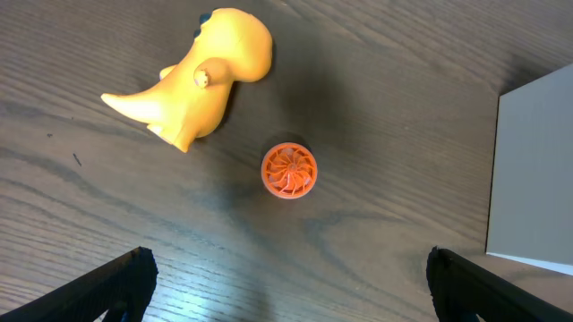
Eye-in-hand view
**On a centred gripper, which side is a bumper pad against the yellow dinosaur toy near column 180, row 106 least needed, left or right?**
right

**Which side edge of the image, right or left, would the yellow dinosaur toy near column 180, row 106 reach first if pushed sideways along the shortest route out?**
left

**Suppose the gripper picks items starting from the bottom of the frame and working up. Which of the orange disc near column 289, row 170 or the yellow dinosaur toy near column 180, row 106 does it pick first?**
the orange disc

